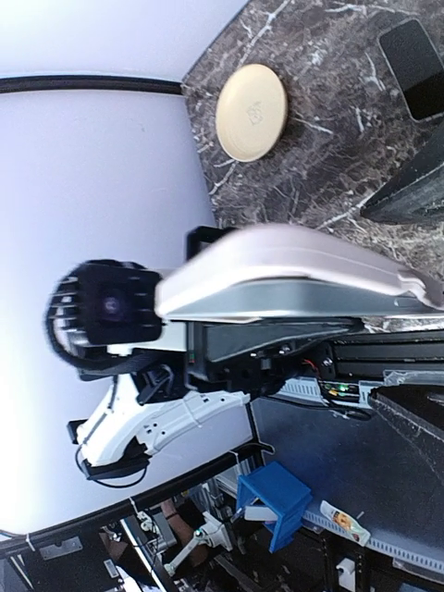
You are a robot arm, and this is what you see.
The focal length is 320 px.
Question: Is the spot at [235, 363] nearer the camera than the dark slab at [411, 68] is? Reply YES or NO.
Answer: YES

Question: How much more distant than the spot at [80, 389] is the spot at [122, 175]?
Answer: 100 mm

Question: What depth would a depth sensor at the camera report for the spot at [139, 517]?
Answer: 696 mm

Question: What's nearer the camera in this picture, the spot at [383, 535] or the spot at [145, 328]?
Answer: the spot at [145, 328]

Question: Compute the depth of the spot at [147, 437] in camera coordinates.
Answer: 455 mm

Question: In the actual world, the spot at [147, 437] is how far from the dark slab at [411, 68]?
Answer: 653 mm

